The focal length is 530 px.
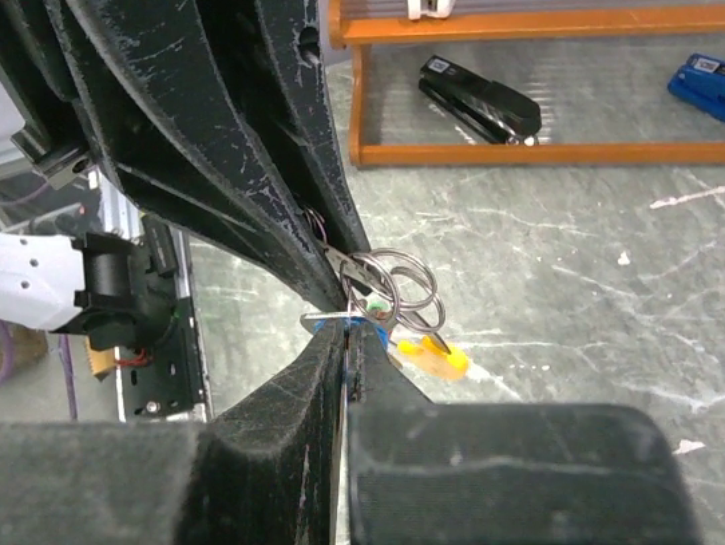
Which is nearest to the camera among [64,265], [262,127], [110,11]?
[110,11]

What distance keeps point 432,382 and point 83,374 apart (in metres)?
0.373

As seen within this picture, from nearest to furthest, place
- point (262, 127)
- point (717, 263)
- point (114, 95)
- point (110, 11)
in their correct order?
1. point (110, 11)
2. point (114, 95)
3. point (262, 127)
4. point (717, 263)

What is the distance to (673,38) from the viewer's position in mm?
585

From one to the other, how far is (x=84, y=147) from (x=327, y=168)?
0.071 metres

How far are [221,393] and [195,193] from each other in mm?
421

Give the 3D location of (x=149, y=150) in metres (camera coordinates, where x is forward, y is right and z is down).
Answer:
(0.145, -0.059, -0.034)

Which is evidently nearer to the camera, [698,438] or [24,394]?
[698,438]

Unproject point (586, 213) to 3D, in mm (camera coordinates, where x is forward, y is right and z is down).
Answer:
(537, 231, -61)

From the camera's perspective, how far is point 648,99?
22.29 inches

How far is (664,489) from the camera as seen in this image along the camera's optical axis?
0.101 ft

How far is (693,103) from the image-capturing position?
55.0cm

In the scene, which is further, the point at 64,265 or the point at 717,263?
the point at 717,263

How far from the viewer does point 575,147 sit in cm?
53.0

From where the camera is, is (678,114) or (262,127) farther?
(678,114)

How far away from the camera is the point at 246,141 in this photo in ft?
0.412

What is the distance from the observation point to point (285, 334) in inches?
21.34

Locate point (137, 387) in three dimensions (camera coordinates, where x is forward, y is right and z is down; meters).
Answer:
(0.533, -0.227, 0.116)

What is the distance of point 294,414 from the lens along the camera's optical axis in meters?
0.081

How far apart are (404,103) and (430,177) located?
0.100 metres

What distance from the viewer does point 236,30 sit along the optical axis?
122 millimetres

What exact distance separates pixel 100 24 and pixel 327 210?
0.074 meters

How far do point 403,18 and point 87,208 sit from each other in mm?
449
